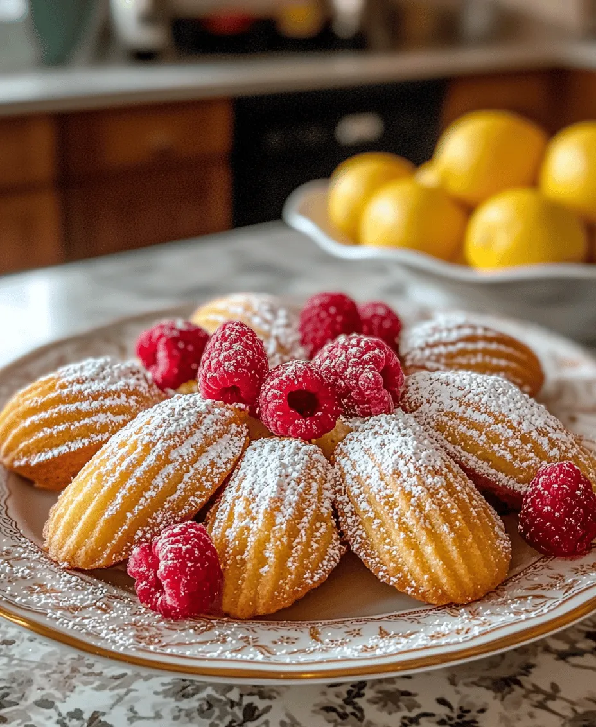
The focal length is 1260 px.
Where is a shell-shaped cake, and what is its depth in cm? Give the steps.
Pixel: (145, 480)
Edge pixels: (51, 557), (236, 408)
Size in the image = sqrt((236 - 51)^2 + (557 - 408)^2) = 238 px
Actual size ≈ 6.4 cm
Distance = focal length * actual size / size in the image = 1260 * 6.4 / 238 = 33.9 cm
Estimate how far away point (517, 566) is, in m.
0.34
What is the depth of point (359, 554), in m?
0.34
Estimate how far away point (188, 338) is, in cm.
39.2
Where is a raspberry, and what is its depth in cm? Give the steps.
Pixel: (177, 571)
Edge pixels: (174, 618), (182, 523)
Size in the image = sqrt((182 - 174)^2 + (618 - 523)^2) = 95 px
Actual size ≈ 2.4 cm
Distance = focal length * actual size / size in the image = 1260 * 2.4 / 95 = 31.8 cm
